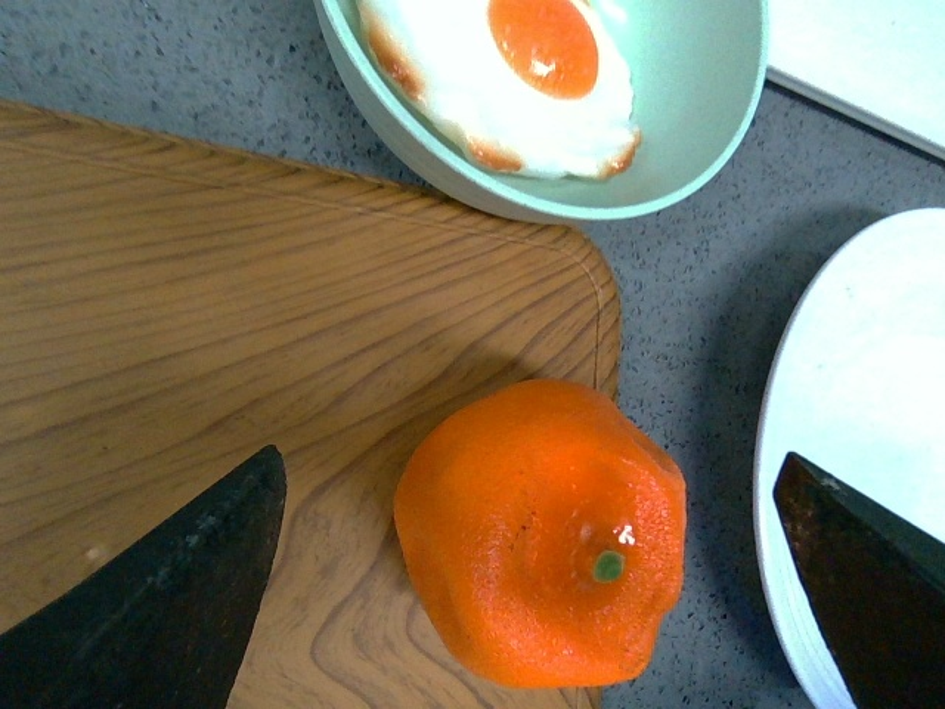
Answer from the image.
If this photo were cut into a left photo and a right photo, which one, left or right, would the plate at pixel (854, 395) mostly fit into?
Answer:
right
Mirror this picture across its horizontal midline: is the plate at pixel (854, 395) now right or left of centre?
Answer:
right
